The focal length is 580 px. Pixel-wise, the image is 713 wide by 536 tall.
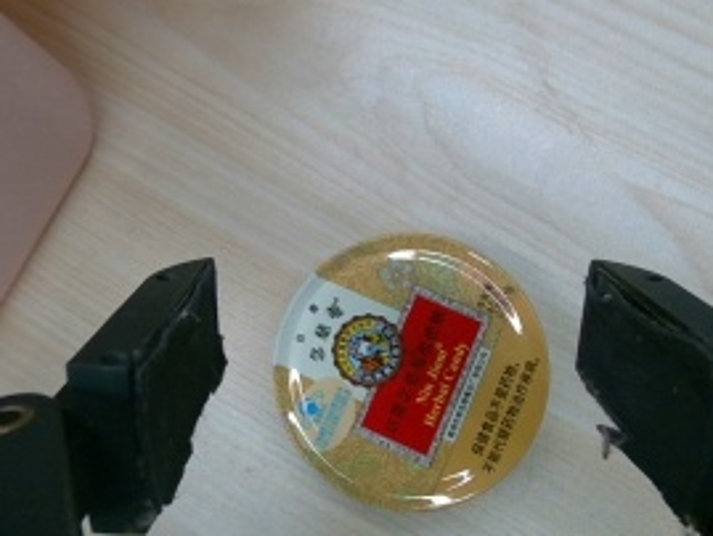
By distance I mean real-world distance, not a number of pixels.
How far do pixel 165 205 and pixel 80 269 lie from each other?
3.3 centimetres

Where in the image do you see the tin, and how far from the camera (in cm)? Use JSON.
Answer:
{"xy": [412, 372], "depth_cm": 14.5}

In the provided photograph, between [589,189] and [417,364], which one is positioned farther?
[589,189]

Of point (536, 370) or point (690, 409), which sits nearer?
point (690, 409)

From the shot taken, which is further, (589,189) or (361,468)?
(589,189)

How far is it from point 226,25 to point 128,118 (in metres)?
0.043

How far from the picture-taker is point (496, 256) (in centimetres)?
16.9

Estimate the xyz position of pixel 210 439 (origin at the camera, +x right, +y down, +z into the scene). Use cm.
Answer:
(-4.3, 5.0, 16.9)

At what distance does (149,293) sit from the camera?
8.8 cm

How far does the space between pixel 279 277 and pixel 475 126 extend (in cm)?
7.4

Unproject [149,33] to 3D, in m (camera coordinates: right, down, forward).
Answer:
(-0.066, -0.075, 0.181)

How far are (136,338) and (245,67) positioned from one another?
0.128 m

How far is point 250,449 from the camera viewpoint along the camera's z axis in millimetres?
168

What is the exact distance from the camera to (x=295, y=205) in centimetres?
17.4

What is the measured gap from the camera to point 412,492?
0.143 metres

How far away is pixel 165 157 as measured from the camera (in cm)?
17.7

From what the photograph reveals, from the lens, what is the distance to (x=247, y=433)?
0.553ft

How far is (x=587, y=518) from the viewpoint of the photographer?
0.161 metres
